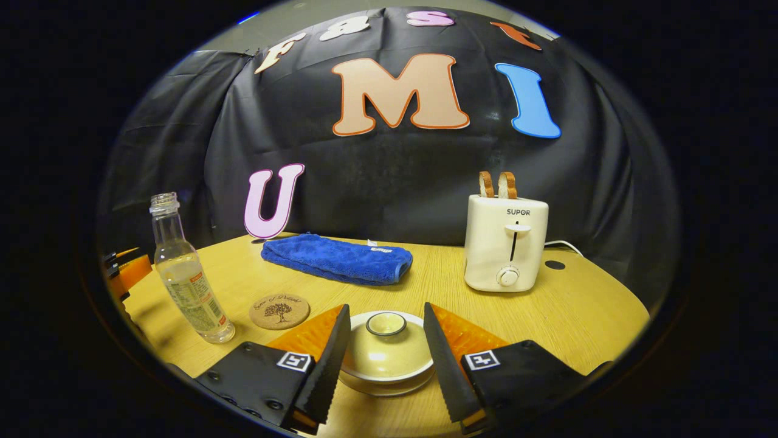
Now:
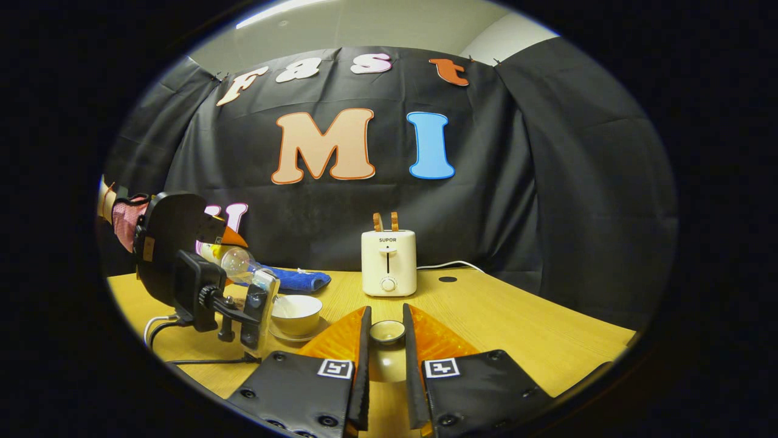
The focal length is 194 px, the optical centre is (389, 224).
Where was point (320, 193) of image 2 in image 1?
[399, 146]
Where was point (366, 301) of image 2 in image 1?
[467, 295]
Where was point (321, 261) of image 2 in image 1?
[396, 231]
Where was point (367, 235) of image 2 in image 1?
[480, 202]
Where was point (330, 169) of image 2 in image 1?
[411, 116]
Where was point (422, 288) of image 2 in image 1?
[537, 279]
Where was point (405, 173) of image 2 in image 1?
[506, 126]
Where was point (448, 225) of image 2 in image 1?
[554, 197]
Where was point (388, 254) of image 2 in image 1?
[516, 234]
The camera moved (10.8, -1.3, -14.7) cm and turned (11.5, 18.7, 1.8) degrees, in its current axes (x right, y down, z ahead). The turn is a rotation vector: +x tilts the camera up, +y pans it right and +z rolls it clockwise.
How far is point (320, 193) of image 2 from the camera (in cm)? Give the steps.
Same point in image 1: (399, 146)
Lens distortion: too large to triangulate
Depth by eye ~ 69.4 cm
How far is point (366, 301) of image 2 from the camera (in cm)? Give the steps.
Same point in image 1: (467, 295)
Lens distortion: too large to triangulate
Depth by eye ~ 43.2 cm
